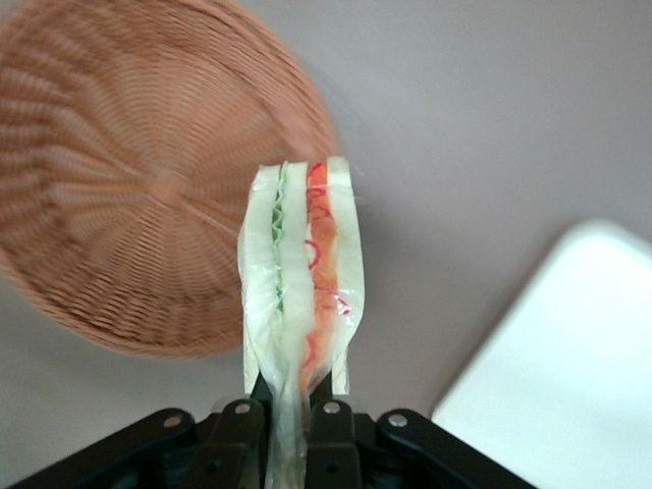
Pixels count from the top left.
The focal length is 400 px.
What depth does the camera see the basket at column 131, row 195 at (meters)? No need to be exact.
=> 0.34 m
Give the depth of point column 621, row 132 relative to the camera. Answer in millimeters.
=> 326 mm
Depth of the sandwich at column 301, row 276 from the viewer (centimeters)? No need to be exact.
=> 14 cm
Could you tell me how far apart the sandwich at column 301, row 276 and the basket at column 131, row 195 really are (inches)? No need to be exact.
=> 10 in
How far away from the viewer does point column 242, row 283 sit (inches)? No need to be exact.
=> 6 in
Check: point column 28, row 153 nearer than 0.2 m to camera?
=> no
